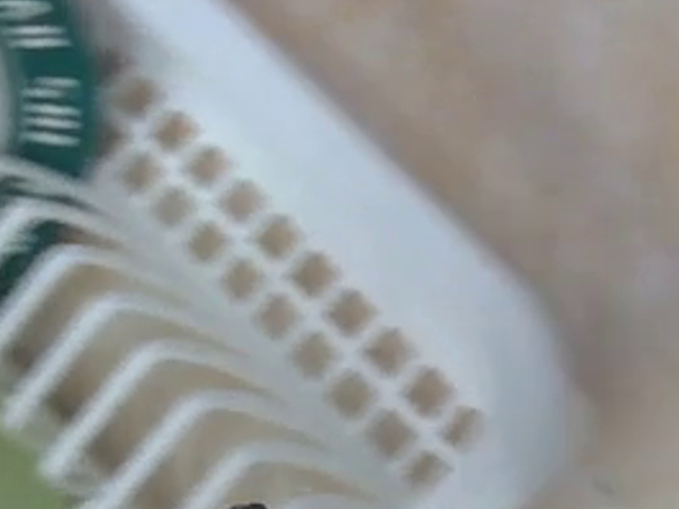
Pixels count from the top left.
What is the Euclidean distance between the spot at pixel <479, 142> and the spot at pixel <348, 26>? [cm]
6.9 cm.
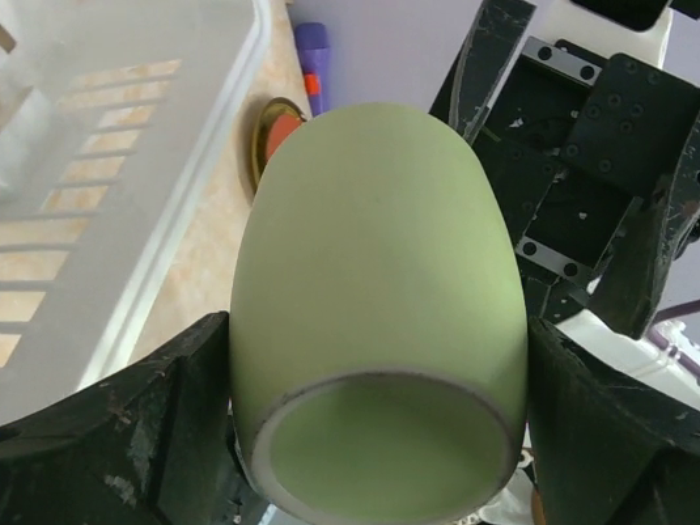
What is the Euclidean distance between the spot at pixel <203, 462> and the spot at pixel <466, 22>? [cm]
68.2 cm.
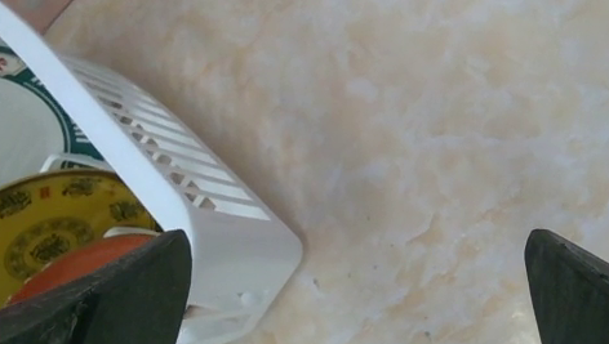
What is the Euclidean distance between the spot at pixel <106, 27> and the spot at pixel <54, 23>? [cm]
7.8 cm.
